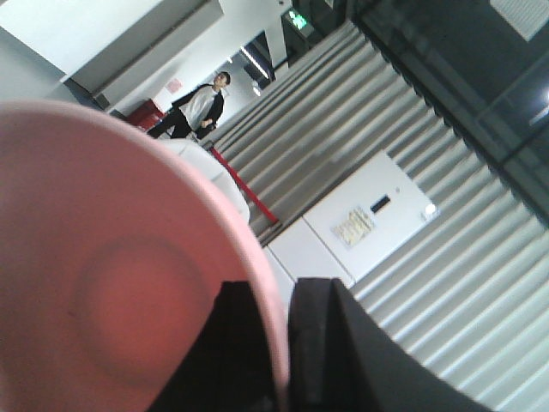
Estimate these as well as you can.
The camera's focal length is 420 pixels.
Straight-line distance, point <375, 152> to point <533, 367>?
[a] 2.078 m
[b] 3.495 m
[a] 2.078 m
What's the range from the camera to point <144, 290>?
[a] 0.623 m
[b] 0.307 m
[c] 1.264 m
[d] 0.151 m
[d] 0.151 m
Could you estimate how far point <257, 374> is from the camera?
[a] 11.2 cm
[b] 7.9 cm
[b] 7.9 cm
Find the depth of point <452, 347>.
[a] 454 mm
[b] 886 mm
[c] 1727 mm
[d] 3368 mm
[d] 3368 mm
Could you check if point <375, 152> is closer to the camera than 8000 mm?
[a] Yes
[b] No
[a] Yes
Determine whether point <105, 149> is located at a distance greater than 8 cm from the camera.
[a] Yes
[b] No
[a] Yes
